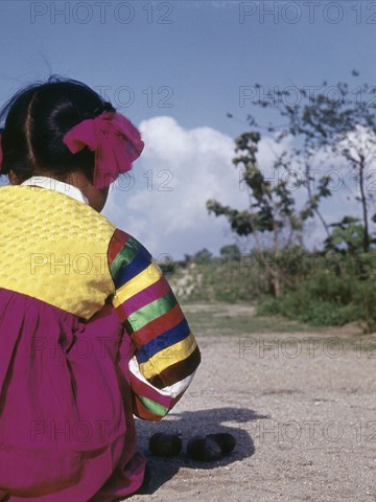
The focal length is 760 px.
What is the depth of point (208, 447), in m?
3.223
